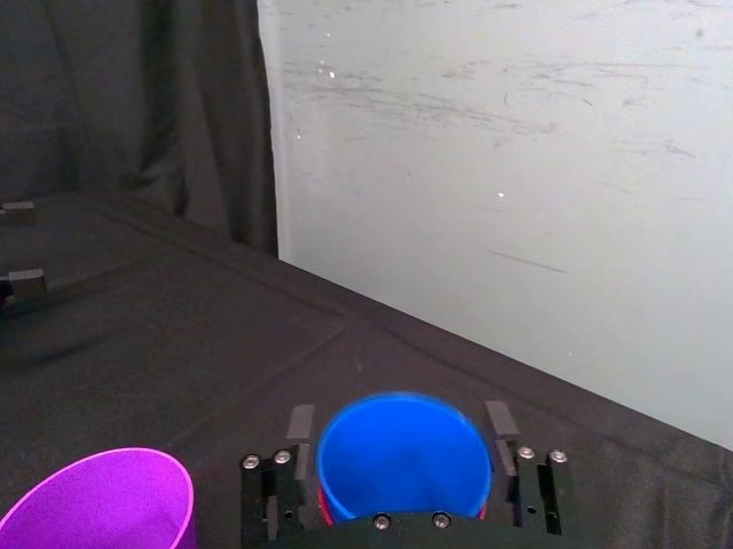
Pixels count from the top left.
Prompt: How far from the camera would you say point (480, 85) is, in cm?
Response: 59.6 centimeters

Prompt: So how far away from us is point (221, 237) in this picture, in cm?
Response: 58.2 centimeters

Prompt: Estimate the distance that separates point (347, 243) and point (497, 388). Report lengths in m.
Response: 0.549 meters

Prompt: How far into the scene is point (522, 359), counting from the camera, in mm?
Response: 707 millimeters

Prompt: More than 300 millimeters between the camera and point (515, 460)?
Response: No

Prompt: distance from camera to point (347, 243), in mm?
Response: 851 millimeters

